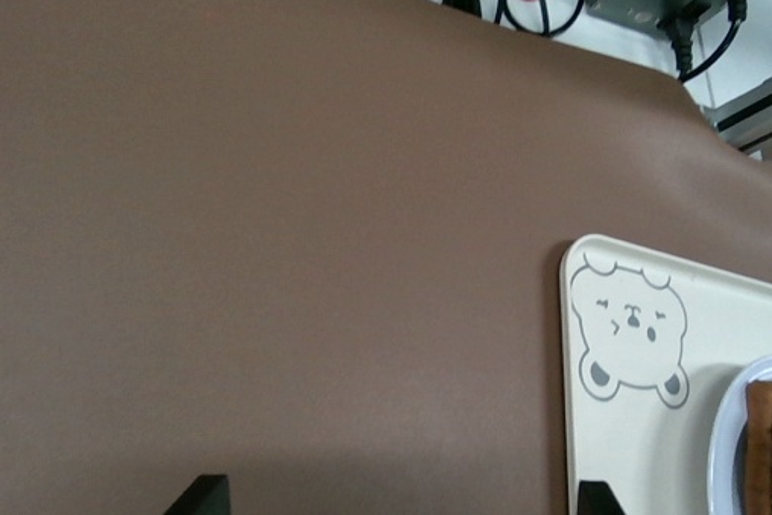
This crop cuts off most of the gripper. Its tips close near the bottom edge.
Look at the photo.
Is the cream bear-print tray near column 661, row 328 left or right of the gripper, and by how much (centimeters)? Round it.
17 to the right
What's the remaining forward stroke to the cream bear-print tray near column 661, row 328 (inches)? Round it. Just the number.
11
